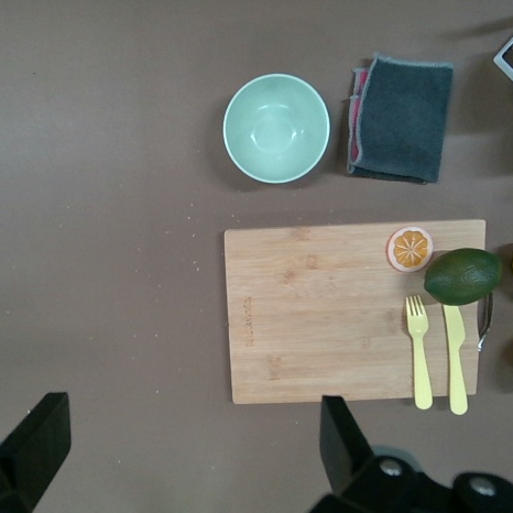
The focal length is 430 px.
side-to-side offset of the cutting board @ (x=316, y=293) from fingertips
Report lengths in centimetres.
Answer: right by 13.0
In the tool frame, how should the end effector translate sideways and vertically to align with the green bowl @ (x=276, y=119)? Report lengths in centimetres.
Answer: right by 7.4, then up by 17.6
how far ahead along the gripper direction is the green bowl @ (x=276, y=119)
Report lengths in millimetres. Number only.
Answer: 373
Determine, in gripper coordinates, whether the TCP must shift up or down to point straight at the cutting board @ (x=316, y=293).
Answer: down
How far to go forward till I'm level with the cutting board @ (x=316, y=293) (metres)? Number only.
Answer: 0.383
